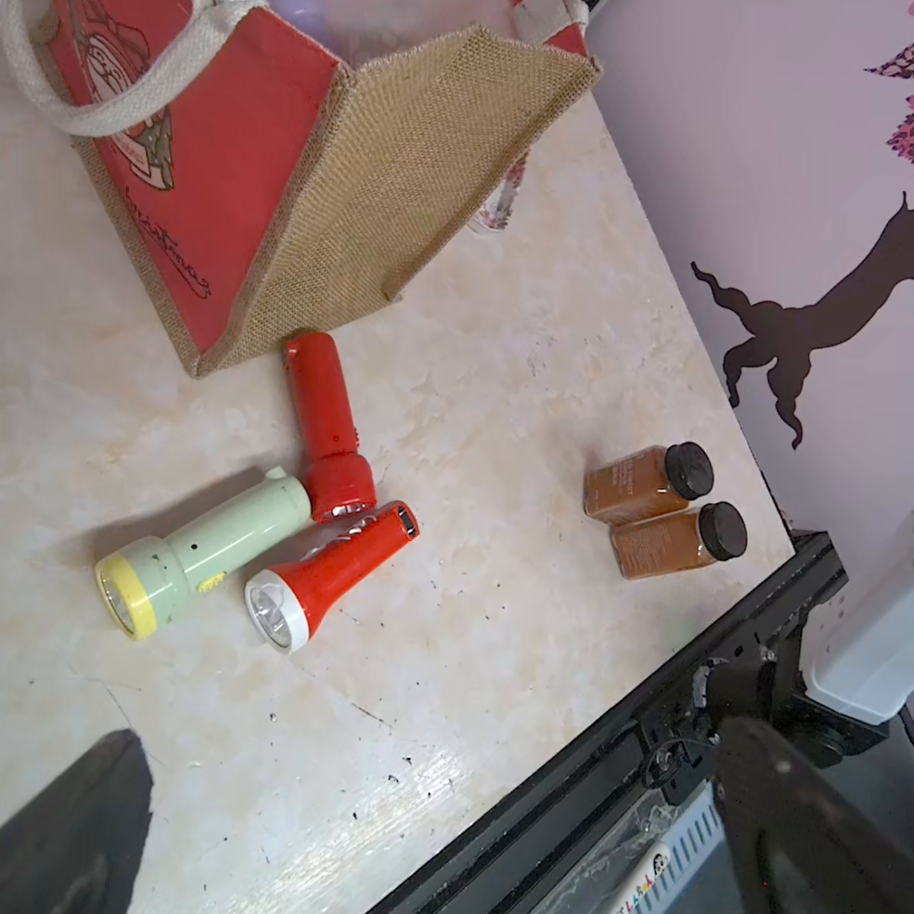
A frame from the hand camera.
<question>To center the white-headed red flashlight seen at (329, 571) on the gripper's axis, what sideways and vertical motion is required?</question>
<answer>The alignment correction needed for the white-headed red flashlight seen at (329, 571) in the gripper frame is 0.059 meters left and 0.160 meters down.</answer>
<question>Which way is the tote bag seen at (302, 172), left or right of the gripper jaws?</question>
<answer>In the photo, the tote bag seen at (302, 172) is found to the left of the gripper.</answer>
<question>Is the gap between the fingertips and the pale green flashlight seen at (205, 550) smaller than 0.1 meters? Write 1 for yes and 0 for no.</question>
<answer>0</answer>
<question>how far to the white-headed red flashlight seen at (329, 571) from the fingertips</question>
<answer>The white-headed red flashlight seen at (329, 571) is located 0.291 meters from the end effector's fingertips.</answer>
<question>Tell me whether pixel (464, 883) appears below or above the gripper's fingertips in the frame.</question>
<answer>In the frame, pixel (464, 883) is below the gripper's fingertips.</answer>
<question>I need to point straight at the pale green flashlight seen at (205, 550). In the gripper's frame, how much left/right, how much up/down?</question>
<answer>To center the pale green flashlight seen at (205, 550) on the tool axis, the gripper moves 0.123 meters left and 0.130 meters down.</answer>
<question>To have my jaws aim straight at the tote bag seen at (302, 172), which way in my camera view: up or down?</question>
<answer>In the gripper's camera frame, the direction toward the tote bag seen at (302, 172) is up.</answer>
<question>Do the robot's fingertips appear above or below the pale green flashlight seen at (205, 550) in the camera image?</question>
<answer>In the camera image, the robot's fingertips are below the pale green flashlight seen at (205, 550).</answer>
